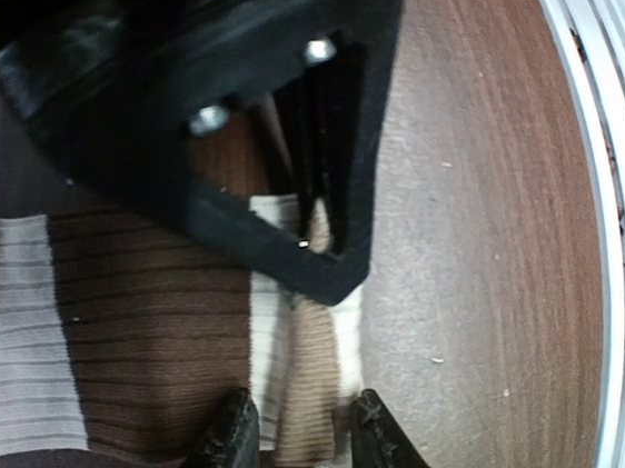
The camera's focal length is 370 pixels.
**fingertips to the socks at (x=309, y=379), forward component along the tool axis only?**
6 mm in the pointing direction.

